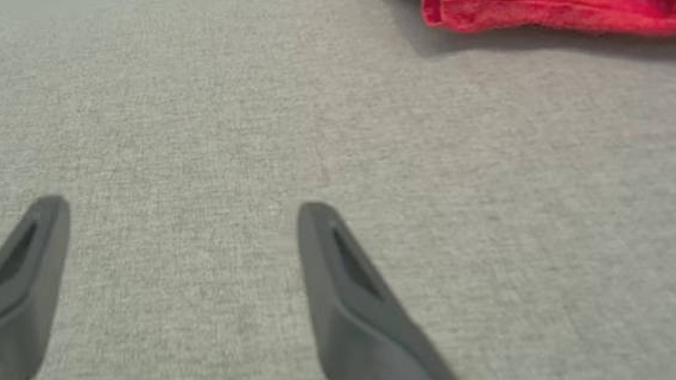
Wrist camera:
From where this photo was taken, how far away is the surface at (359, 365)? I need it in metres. 0.084 metres
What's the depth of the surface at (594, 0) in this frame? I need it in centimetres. 24.1 centimetres
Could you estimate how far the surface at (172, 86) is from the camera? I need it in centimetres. 23.6 centimetres
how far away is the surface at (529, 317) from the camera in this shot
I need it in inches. 6.3 inches
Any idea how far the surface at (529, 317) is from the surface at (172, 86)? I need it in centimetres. 15.7 centimetres
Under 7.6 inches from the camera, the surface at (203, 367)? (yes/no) yes
